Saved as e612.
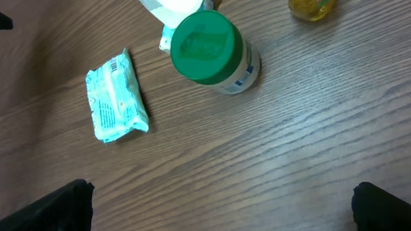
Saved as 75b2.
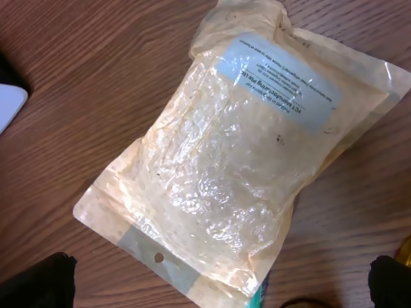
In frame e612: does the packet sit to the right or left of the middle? left
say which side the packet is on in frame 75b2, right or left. right
